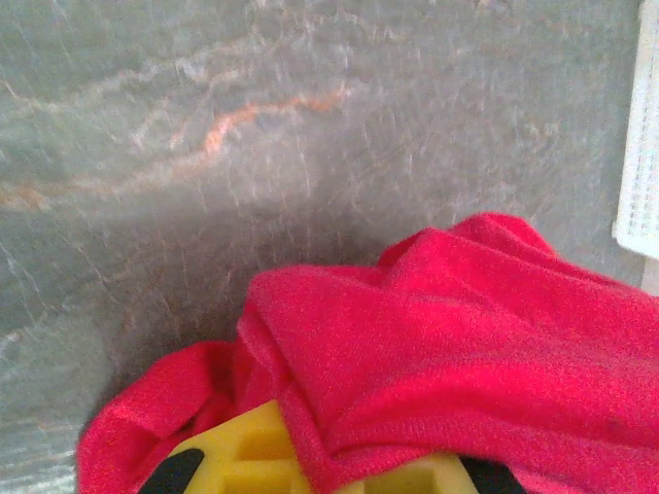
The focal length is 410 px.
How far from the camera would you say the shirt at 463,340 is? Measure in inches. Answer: 3.3 inches
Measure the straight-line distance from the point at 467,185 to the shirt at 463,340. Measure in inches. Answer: 9.2 inches
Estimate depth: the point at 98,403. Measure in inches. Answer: 6.5 inches
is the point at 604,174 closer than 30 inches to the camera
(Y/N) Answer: Y
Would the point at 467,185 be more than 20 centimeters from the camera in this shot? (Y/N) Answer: Y
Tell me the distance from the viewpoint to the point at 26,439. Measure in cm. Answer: 15.1 centimeters
